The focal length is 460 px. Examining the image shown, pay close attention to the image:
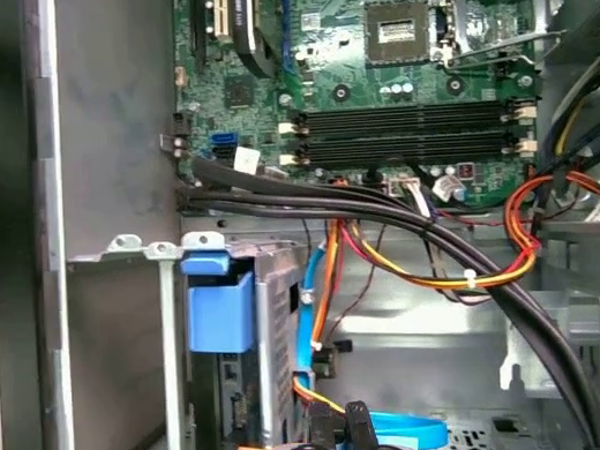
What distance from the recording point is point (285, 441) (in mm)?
225

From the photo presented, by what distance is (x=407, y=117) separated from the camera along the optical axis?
0.300 m

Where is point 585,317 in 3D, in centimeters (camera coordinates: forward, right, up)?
(22.1, 14.3, -4.6)

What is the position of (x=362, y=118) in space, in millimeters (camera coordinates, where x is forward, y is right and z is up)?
(305, 42, 71)

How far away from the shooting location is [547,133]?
0.955 ft

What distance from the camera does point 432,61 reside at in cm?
30.0

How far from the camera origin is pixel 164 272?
187 mm

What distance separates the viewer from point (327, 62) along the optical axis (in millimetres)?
314

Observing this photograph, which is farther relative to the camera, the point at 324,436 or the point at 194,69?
the point at 194,69

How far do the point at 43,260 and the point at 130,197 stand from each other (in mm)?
104

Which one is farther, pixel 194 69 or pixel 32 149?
pixel 194 69

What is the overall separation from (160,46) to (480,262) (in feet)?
0.835

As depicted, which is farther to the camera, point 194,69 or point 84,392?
point 194,69

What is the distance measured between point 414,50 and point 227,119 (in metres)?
0.135

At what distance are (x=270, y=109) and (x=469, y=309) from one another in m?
0.196

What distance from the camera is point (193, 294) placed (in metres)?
0.180

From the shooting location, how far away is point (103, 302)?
0.801 ft

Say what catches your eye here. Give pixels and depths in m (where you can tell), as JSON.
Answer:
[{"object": "blue data cable", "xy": [404, 432]}, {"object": "disk", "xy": [235, 391], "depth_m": 0.183}]
